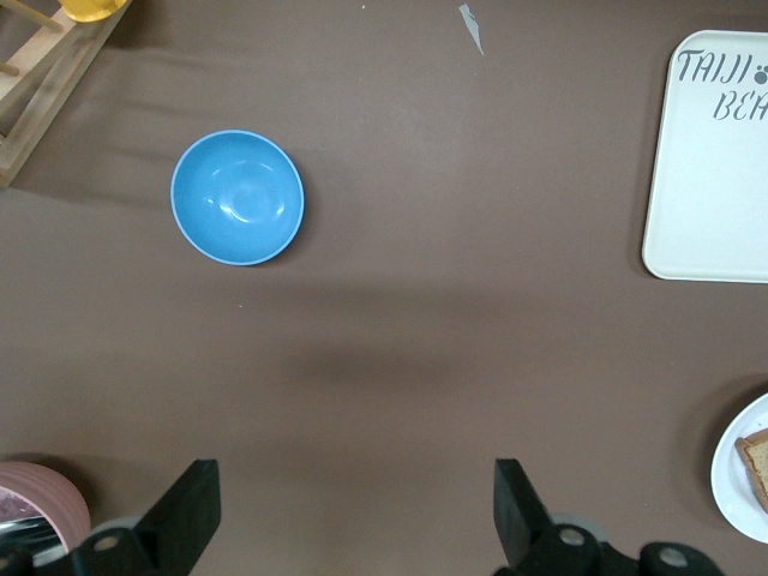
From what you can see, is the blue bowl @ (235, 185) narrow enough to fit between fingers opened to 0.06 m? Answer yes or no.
No.
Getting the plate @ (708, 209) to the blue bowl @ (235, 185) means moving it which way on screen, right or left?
Left.
